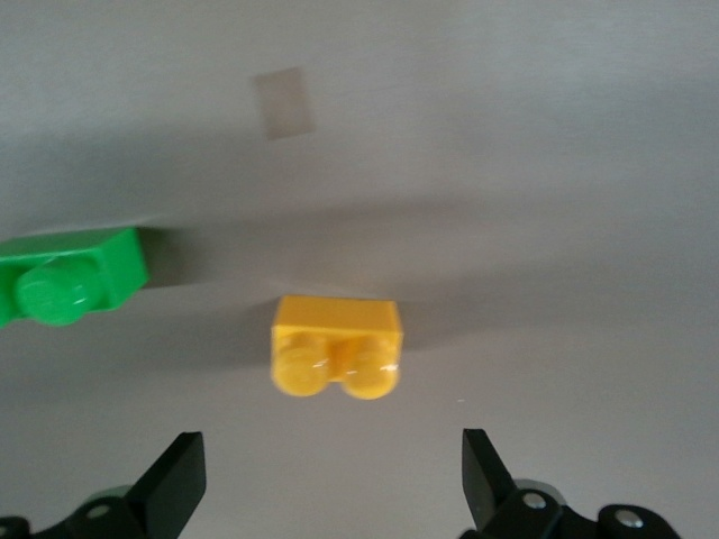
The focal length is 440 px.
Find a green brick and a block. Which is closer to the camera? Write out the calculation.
Green brick: at (73, 280), depth ≈ 18.1 cm
Block: at (336, 345), depth ≈ 21.6 cm
Comparison: 18.1 < 21.6
Answer: green brick
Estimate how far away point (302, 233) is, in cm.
23.0
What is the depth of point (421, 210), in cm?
22.9
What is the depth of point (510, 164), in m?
0.223
